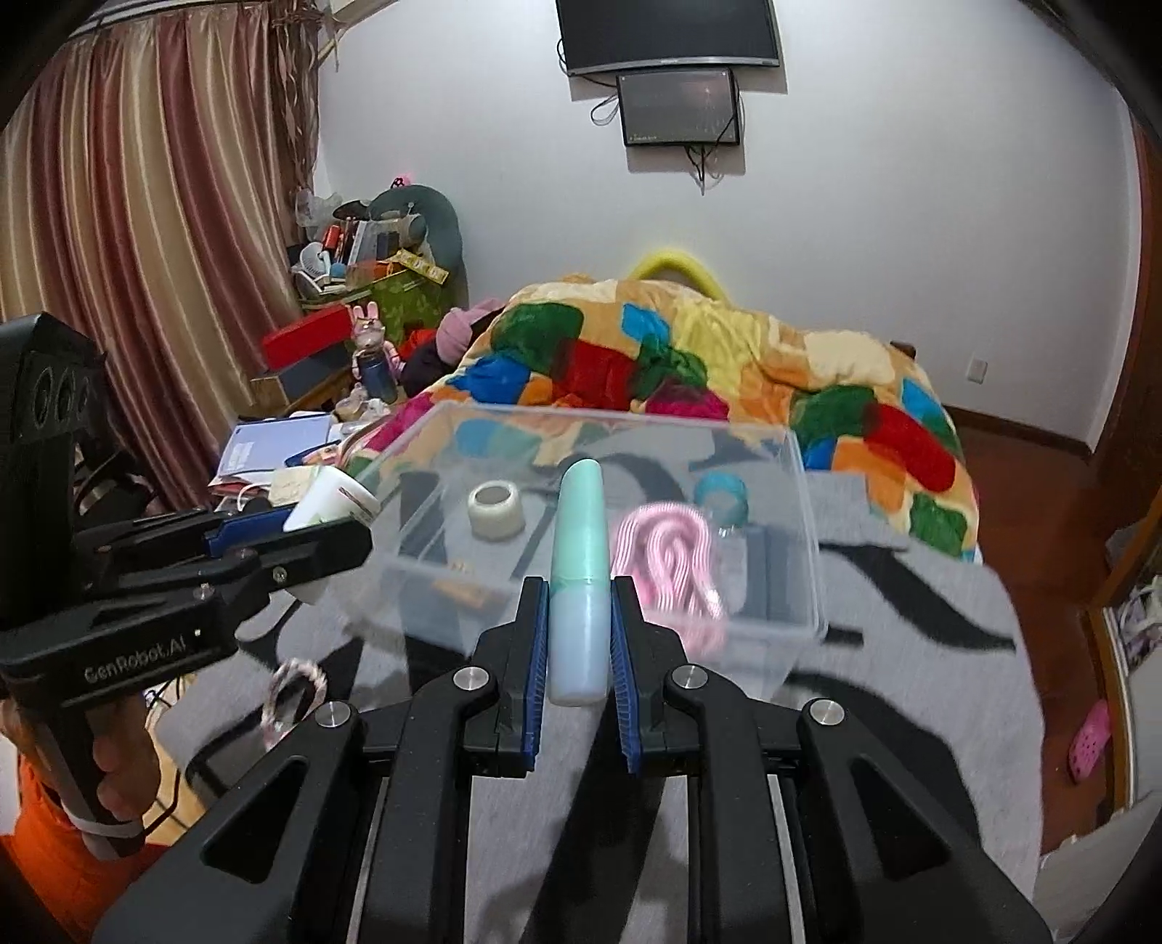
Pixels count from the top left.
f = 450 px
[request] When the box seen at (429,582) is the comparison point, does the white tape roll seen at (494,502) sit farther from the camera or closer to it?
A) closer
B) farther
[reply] B)
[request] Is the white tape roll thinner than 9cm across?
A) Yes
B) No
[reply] A)
